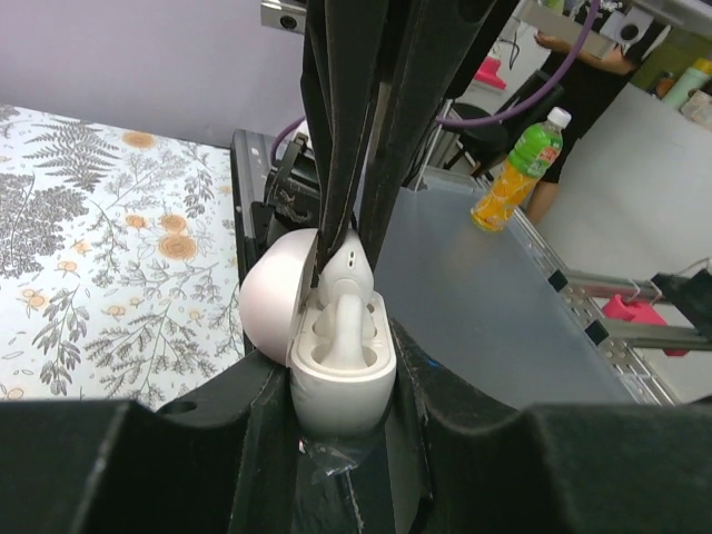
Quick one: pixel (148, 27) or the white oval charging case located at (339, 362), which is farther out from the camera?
pixel (148, 27)
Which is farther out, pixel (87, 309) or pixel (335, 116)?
pixel (87, 309)
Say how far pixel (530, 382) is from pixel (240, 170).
0.475 metres
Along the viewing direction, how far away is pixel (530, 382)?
0.526 metres
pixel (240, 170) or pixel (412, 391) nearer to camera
pixel (412, 391)
